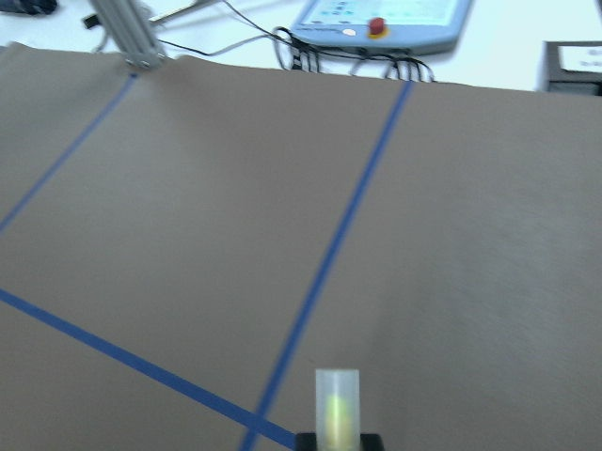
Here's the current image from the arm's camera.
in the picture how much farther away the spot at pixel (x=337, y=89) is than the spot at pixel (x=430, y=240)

17.6 centimeters.

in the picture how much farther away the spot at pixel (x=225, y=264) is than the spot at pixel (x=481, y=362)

15.3 centimeters.

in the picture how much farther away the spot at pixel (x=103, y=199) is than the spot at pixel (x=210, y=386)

18.4 centimeters.

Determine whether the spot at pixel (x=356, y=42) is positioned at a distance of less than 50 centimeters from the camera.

No.

